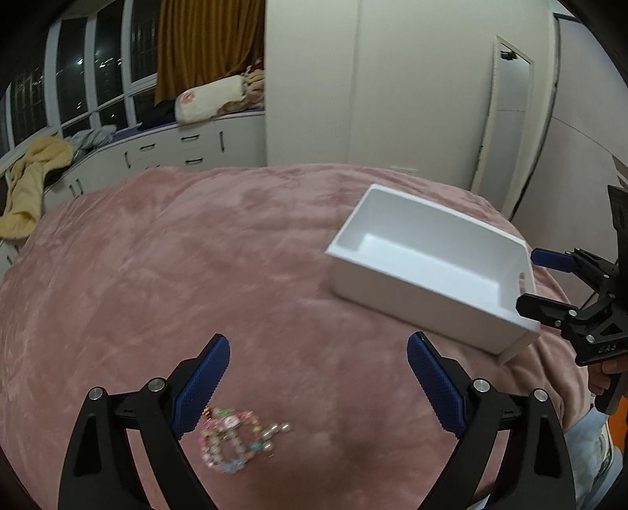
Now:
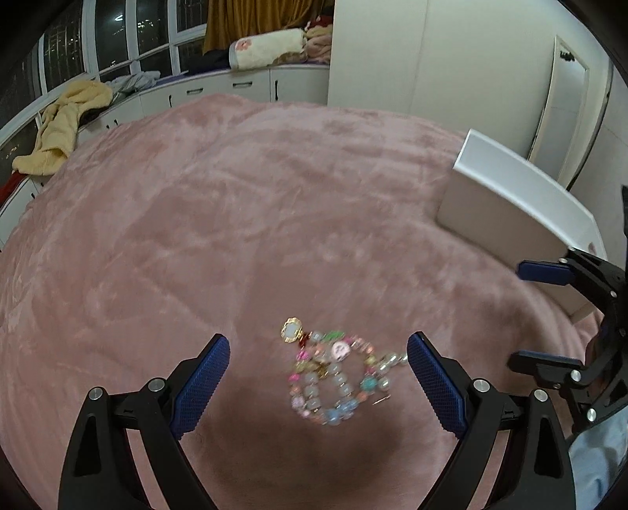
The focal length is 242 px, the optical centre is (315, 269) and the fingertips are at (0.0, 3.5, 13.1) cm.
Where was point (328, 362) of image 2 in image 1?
[225, 430]
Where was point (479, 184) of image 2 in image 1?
[352, 263]
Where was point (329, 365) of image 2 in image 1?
[227, 431]
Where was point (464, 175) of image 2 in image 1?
[338, 257]
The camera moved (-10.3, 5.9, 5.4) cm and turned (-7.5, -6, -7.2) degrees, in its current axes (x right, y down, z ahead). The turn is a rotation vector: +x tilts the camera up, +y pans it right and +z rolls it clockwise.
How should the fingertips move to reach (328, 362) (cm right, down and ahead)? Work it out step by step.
Same point in image 1: (225, 430)
Lens distortion: too large to triangulate
Depth: about 17.9 cm
Right of the camera: about 1.0 cm
Down from the camera: about 7.2 cm
Offset = (right, down, depth) - fingertips = (1.0, 7.2, 17.9) - (0.0, 3.5, 13.1) = (1.0, 3.7, 4.8) cm
Between the fingers? no
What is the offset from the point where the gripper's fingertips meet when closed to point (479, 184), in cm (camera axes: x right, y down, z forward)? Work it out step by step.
Same point in image 1: (352, 263)
Lens distortion: too large to triangulate
Depth: about 20.7 cm
Right of the camera: about 17.8 cm
Down from the camera: about -9.3 cm
Offset = (right, down, depth) - fingertips = (17.8, -9.3, 20.7) - (0.0, 3.5, 13.1) = (17.8, -12.8, 7.6) cm
Between the fingers? no
